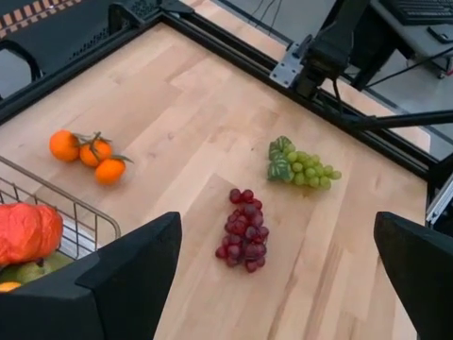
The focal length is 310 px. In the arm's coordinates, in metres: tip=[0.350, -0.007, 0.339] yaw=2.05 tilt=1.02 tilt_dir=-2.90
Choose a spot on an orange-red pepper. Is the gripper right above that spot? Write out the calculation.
Orange-red pepper: pixel (11, 233)
Where the gripper would land: below the picture
Offset right in the picture ≈ -0.156 m
Offset up in the picture ≈ 0.065 m
Picture right, in the arm's axes = (cos(yaw), sin(yaw)) = (cos(2.05), sin(2.05)) = (-0.461, 0.887)
Picture up, in the arm's axes = (-sin(yaw), cos(yaw)) = (-0.887, -0.461)
Move = offset right * picture right + offset up * picture up = -0.156 * (-0.461, 0.887) + 0.065 * (-0.887, -0.461) = (0.014, -0.168) m
Target = tip + move = (0.350, -0.007) + (0.014, -0.168) = (0.364, -0.175) m
Length of the move = sqrt(0.014^2 + (-0.168)^2) = 0.169 m
Lined up (within 0.02 m)? 0.169 >= 0.02, so no
